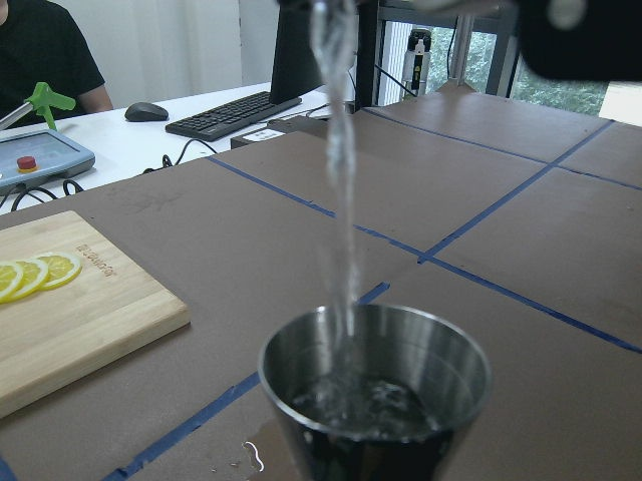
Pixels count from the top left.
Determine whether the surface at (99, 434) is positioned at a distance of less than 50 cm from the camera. Yep
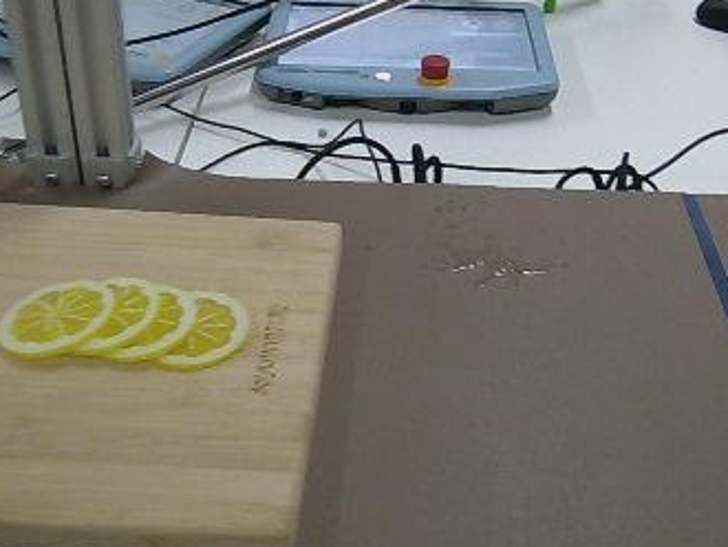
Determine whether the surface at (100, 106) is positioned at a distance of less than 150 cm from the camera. Yep
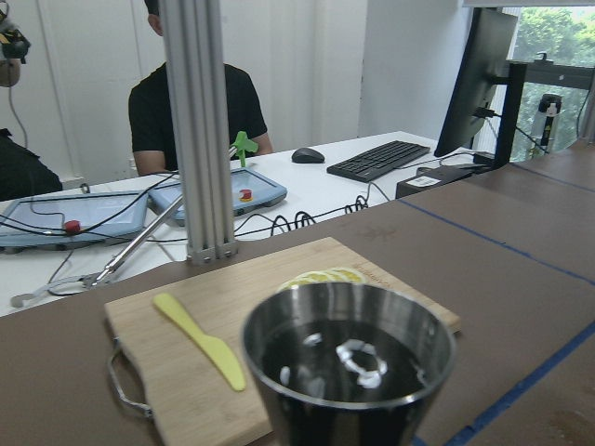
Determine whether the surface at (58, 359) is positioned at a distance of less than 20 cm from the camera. Nope
